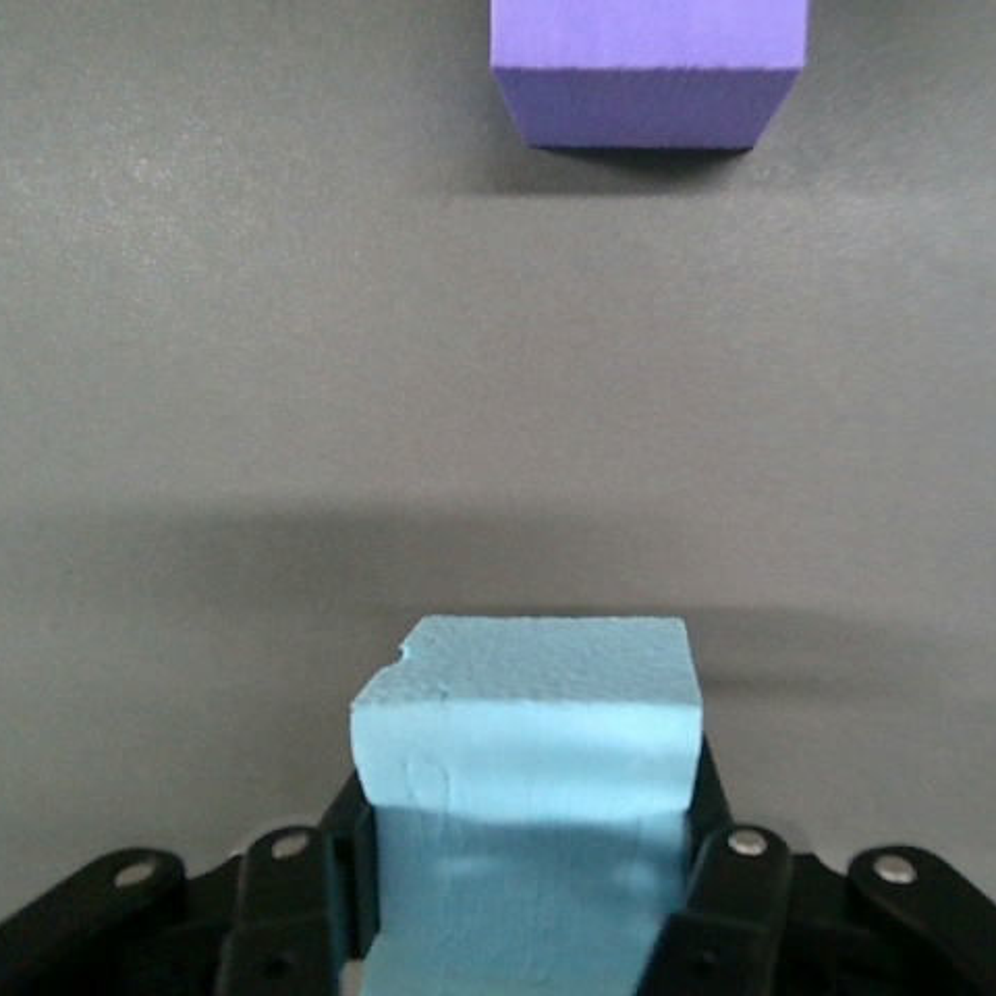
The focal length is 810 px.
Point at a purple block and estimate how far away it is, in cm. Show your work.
Pixel: (596, 73)
Opposite edges: (496, 74), (795, 74)
Size in pixels = 795 - 496 = 299 px
Actual size: about 6.1 cm
Depth = focal length * actual size / size in pixels = 810 * 6.1 / 299 = 16.5 cm
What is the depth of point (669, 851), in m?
0.127
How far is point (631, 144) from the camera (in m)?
0.211
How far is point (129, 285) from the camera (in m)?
0.227
